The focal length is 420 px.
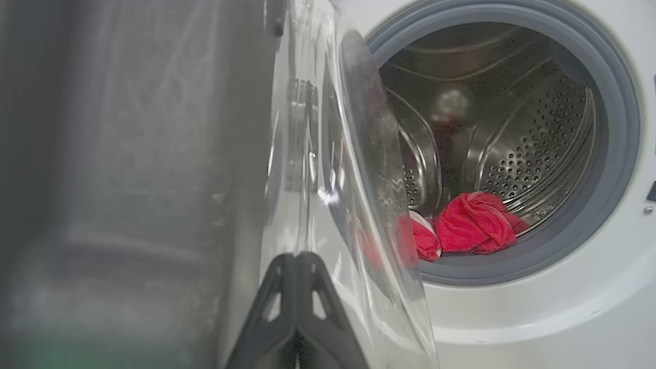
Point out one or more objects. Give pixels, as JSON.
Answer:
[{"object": "door", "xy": [89, 196]}]

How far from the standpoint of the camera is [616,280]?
488 mm

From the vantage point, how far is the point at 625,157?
0.443 meters

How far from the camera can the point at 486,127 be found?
80.0 centimetres

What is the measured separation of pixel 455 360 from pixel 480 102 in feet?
1.525

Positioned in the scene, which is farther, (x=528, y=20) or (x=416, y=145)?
(x=416, y=145)

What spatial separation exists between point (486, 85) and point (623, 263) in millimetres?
404

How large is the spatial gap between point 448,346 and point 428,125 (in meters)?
0.437

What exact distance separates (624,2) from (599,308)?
1.064ft

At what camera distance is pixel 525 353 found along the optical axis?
527mm

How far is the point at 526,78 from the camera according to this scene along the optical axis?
749mm

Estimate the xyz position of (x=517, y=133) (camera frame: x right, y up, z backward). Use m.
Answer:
(0.335, 0.089, -0.778)

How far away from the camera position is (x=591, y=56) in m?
0.419

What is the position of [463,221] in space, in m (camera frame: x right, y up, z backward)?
(0.181, -0.051, -0.574)

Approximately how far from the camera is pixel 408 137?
2.706 ft

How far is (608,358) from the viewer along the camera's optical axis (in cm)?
50.7

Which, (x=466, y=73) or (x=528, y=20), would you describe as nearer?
(x=528, y=20)

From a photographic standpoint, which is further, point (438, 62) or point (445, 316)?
point (438, 62)
